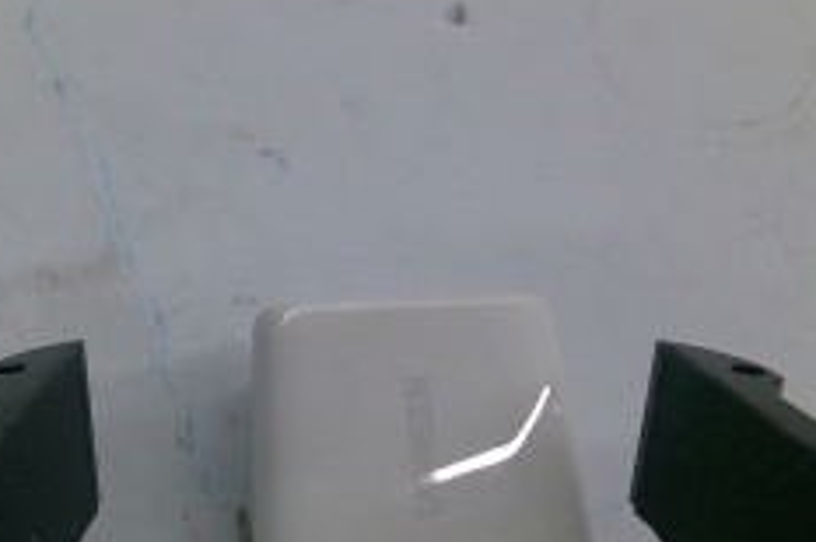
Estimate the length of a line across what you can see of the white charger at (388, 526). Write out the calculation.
Real size ≈ 4.5 cm
Opposite edges: (254, 532), (587, 518)
Size in the image = √((587 − 254)² + (532 − 518)²) = 333 px
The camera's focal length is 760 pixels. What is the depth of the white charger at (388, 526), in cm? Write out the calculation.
Distance = focal length × real size ÷ size in the image = 760 × 4.5 ÷ 333 = 10.3 cm
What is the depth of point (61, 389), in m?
0.092
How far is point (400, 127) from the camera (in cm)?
16.4
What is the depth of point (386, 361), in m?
0.112
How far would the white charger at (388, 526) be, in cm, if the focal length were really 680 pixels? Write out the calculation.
Distance = focal length × real size ÷ size in the image = 680 × 4.5 ÷ 333 = 9.2 cm
